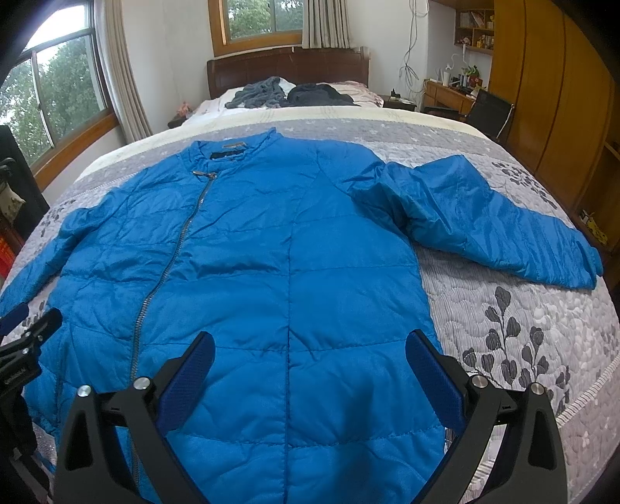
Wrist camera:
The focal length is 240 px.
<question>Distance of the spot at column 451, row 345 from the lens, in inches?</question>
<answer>6.3 in.</answer>
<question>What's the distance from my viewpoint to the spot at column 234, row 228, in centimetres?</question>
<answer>22.2 cm.</answer>
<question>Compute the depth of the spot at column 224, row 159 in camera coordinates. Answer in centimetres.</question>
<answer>32.9 cm.</answer>
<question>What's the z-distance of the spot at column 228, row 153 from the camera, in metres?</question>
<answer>0.359 m.</answer>
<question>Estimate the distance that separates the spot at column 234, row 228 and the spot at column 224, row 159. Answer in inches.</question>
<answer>7.0 in.</answer>
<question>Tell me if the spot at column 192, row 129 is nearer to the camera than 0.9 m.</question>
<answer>Yep.</answer>
